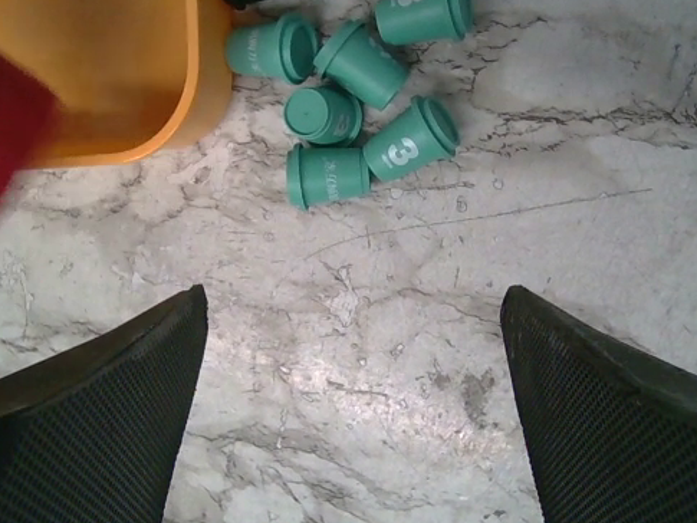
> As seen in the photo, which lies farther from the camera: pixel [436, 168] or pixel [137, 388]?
Pixel [436, 168]
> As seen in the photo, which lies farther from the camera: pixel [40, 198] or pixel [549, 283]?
Pixel [40, 198]
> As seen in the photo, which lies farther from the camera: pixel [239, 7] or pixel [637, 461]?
Pixel [239, 7]
